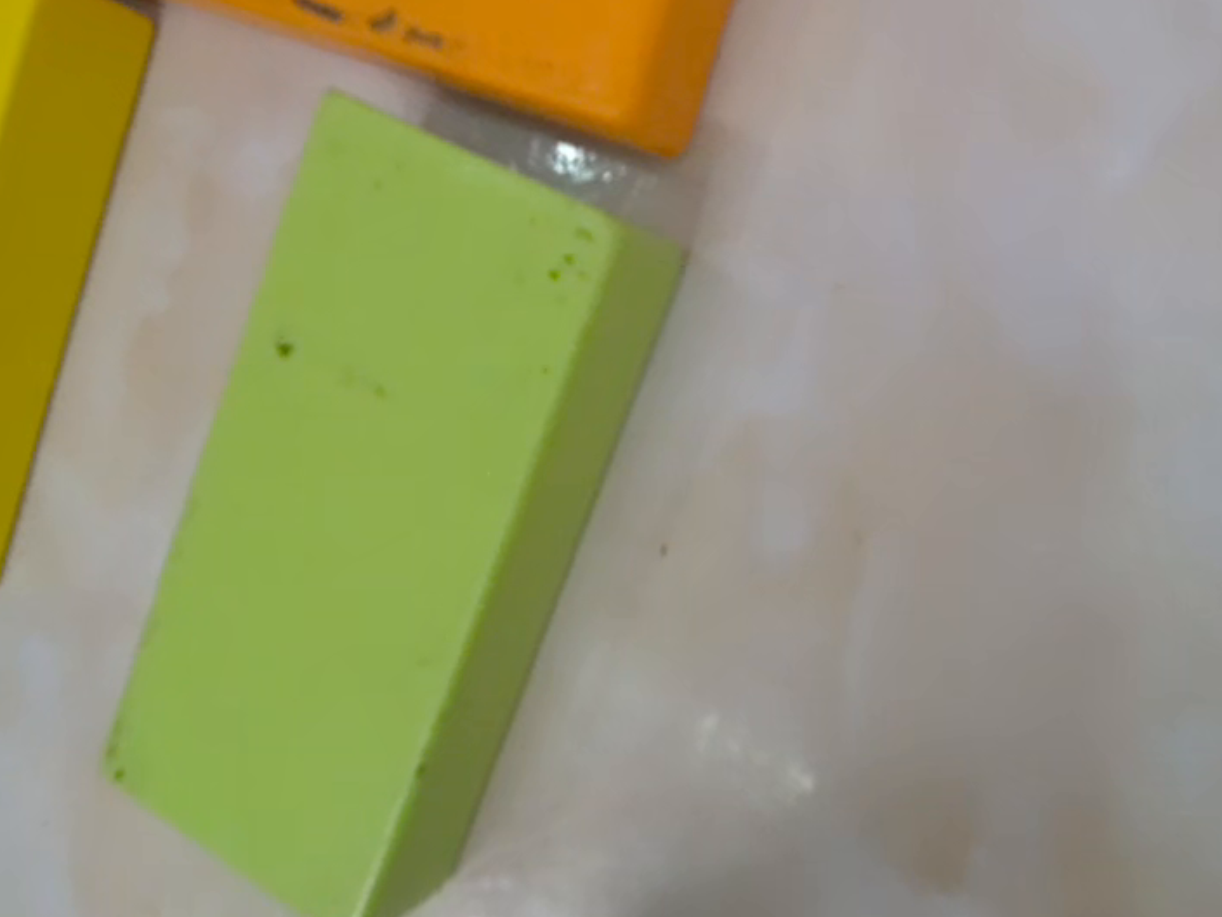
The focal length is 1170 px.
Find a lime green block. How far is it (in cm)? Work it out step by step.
Position in the image: (387, 506)
Endpoints: (244, 873), (508, 173)
Size in the image = √((508 − 244)² + (873 − 173)²) = 748 px
Actual size ≈ 5.9 cm
Distance from the camera = focal length × actual size ÷ size in the image = 1170 × 5.9 ÷ 748 = 9.2 cm
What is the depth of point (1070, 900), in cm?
9.3
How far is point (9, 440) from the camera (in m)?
0.120
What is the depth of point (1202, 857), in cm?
9.0
